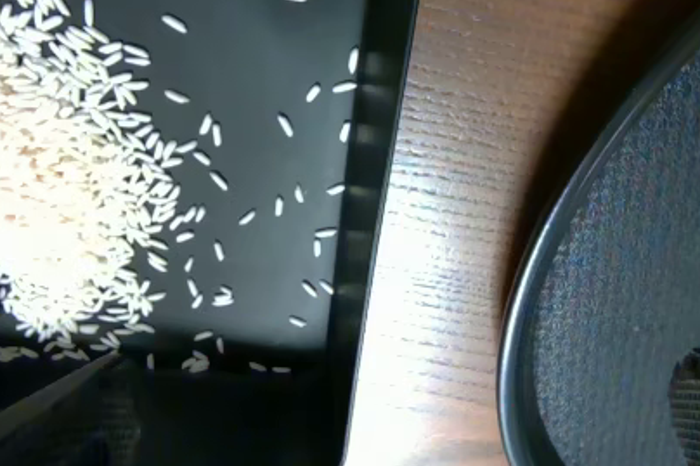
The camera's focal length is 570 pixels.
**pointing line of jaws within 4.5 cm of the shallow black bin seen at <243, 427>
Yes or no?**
No.

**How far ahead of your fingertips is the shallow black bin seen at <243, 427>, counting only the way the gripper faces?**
I'd say 6.5 cm.

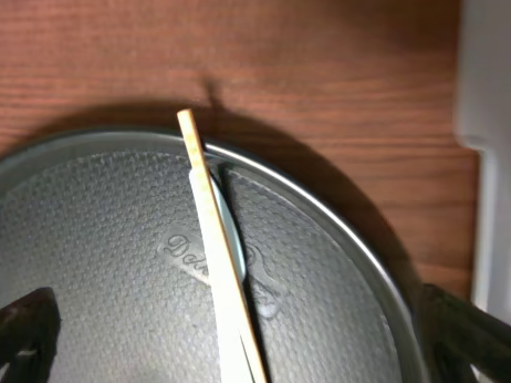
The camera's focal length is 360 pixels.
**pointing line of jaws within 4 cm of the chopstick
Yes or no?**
No.

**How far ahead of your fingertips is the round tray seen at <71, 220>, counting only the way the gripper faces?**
I'd say 13.2 cm.

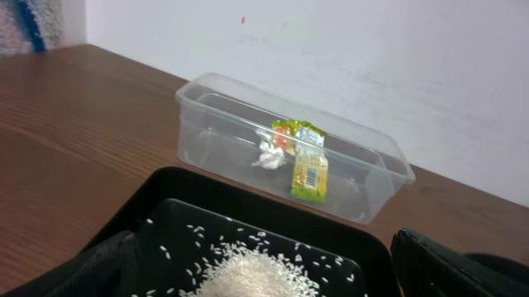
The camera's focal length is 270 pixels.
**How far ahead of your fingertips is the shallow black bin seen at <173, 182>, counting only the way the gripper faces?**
I'd say 18.5 cm.

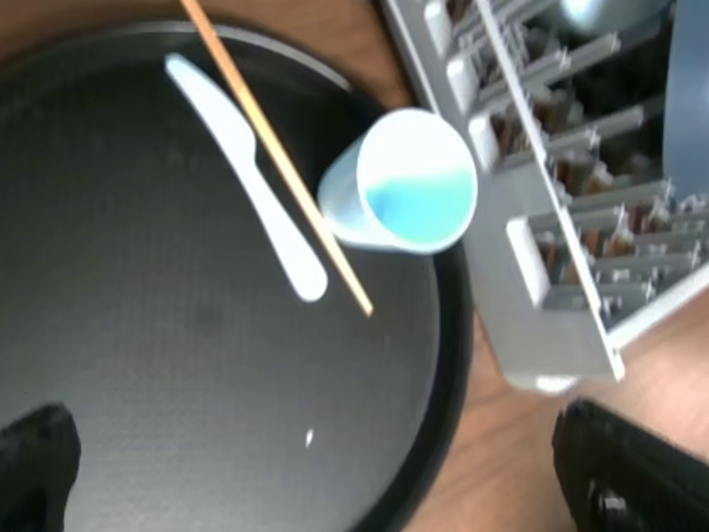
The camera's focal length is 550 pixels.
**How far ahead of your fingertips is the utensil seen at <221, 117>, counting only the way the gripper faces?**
I'd say 26.5 cm.

